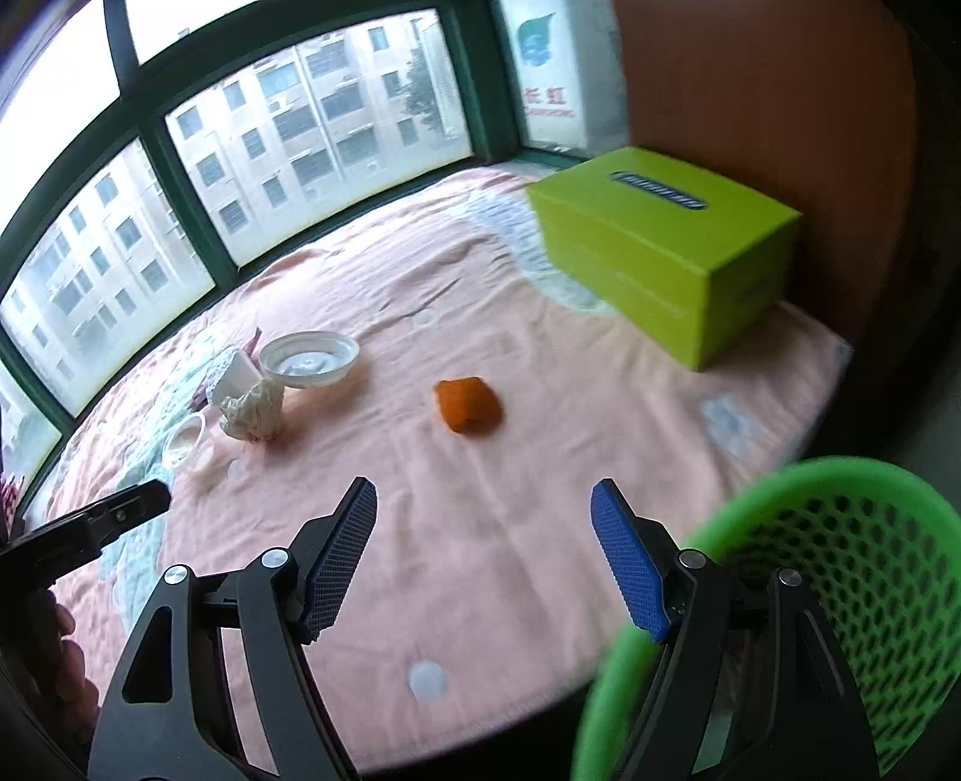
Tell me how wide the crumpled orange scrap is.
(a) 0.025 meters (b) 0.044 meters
b
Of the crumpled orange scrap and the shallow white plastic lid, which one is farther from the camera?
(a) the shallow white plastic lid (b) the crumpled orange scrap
a
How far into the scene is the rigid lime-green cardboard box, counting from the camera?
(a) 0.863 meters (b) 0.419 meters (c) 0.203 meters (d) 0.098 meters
c
